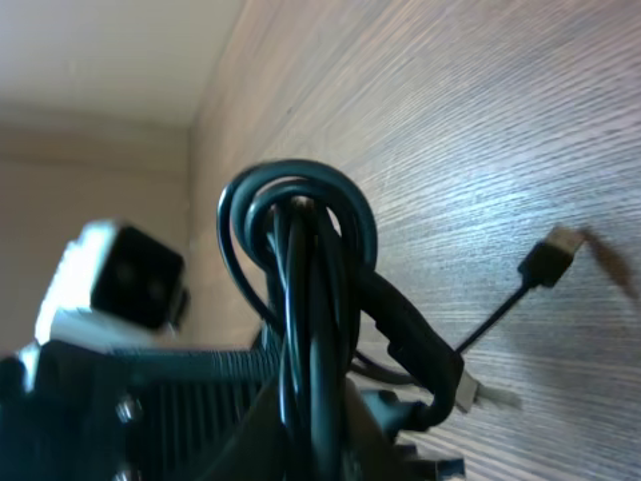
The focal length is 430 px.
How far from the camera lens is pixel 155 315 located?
0.632ft

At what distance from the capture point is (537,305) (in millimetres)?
195

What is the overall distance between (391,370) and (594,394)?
0.399 feet

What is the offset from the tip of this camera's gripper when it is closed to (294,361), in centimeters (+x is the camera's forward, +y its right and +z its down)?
(-1.0, -0.3, -1.1)

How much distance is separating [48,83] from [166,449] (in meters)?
0.862

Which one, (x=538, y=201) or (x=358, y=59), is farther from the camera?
(x=358, y=59)

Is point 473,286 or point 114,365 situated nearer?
point 114,365

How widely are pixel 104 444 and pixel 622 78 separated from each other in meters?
0.221

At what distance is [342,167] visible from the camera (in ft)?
1.162

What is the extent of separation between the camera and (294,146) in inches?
17.48

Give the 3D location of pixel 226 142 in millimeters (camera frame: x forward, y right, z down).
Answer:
(686, -150, -156)

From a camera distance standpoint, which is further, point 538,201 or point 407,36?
point 407,36

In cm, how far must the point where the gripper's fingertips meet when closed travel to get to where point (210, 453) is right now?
5.2

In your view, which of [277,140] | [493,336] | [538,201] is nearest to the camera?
[538,201]

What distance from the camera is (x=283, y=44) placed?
478 millimetres

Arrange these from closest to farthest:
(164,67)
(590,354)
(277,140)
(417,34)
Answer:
1. (590,354)
2. (417,34)
3. (277,140)
4. (164,67)

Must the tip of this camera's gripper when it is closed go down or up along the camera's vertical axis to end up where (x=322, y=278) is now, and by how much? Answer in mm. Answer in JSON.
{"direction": "up", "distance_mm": 26}

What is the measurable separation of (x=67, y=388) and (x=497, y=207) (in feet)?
0.643

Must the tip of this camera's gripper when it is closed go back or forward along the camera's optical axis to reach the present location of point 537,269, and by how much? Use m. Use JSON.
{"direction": "forward", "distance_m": 0.092}

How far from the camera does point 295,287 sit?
9.3 centimetres

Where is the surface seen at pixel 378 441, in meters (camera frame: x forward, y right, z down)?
(0.065, 0.009, 0.030)

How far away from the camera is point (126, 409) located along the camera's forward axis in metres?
0.134

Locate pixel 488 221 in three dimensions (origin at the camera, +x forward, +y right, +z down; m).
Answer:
(0.220, 0.085, -0.010)

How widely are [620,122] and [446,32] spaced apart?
4.74 inches

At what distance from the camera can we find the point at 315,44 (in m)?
0.404

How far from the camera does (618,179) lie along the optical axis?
165 millimetres
